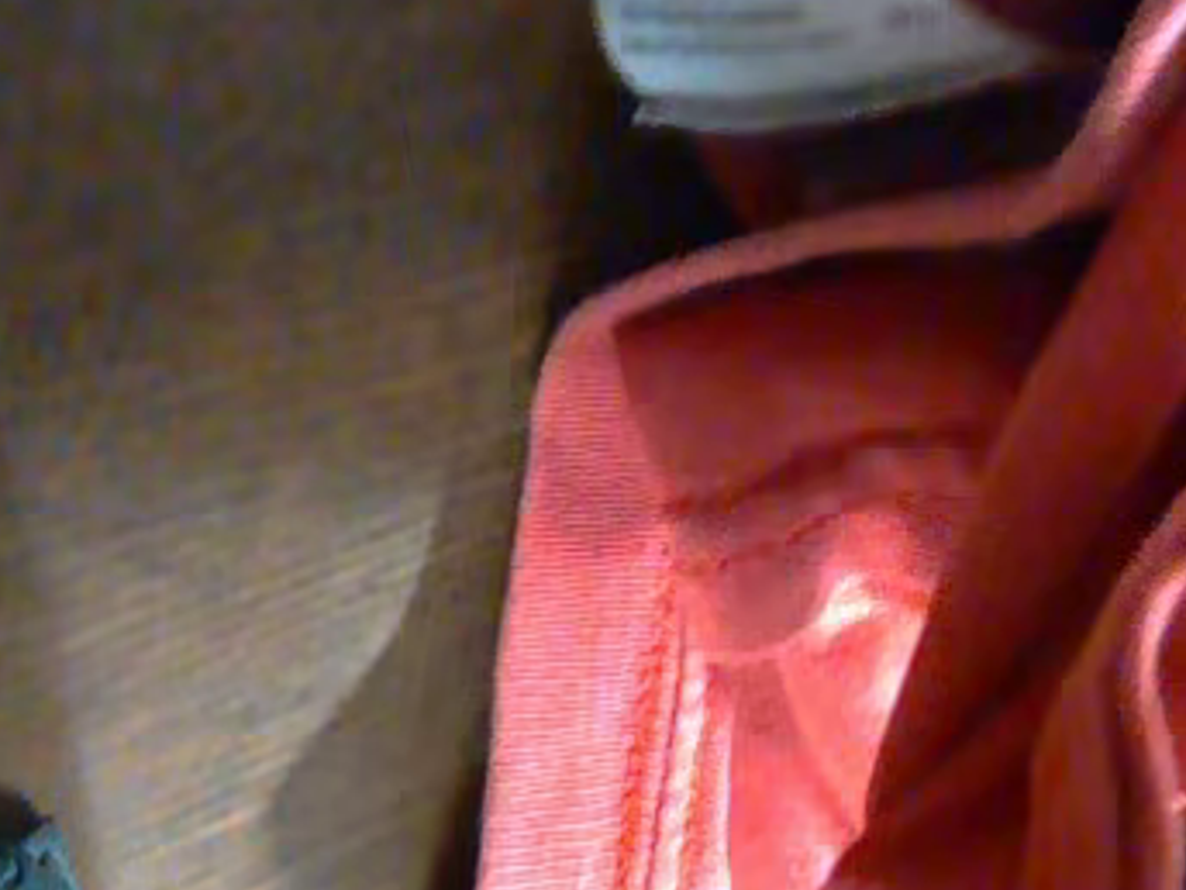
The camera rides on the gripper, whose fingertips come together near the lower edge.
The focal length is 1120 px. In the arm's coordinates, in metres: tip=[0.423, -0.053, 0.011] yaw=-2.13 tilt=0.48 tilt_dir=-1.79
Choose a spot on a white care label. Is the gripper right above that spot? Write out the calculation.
White care label: pixel (784, 22)
Going straight down, the gripper lands at: (538, 771)
Gap right in the picture ≈ 0.007 m
Gap up in the picture ≈ 0.067 m
Picture right, in the arm's axes = (cos(yaw), sin(yaw)) = (cos(-2.13), sin(-2.13)) = (-0.531, -0.848)
Picture up, in the arm's axes = (-sin(yaw), cos(yaw)) = (0.848, -0.531)
Move = gap right × picture right + gap up × picture up = 0.007 × (-0.531, -0.848) + 0.067 × (0.848, -0.531) = (0.053, -0.042) m
New position = tip + move = (0.423, -0.053) + (0.053, -0.042) = (0.476, -0.095) m
Distance to move = √(0.053² + (-0.042)²) = 0.068 m
Lined up (within 0.02 m)? 0.068 ≥ 0.02, so no
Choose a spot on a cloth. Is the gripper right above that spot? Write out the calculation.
Cloth: pixel (1122, 488)
Going straight down, the gripper lands at: (538, 771)
Gap right in the picture ≈ 0.025 m
Gap up in the picture ≈ 0.038 m
Picture right, in the arm's axes = (cos(yaw), sin(yaw)) = (cos(-2.13), sin(-2.13)) = (-0.531, -0.848)
Picture up, in the arm's axes = (-sin(yaw), cos(yaw)) = (0.848, -0.531)
Move = gap right × picture right + gap up × picture up = 0.025 × (-0.531, -0.848) + 0.038 × (0.848, -0.531) = (0.019, -0.041) m
New position = tip + move = (0.423, -0.053) + (0.019, -0.041) = (0.442, -0.094) m
Distance to move = √(0.019² + (-0.041)²) = 0.045 m
Lined up (within 0.02 m)? 0.045 ≥ 0.02, so no
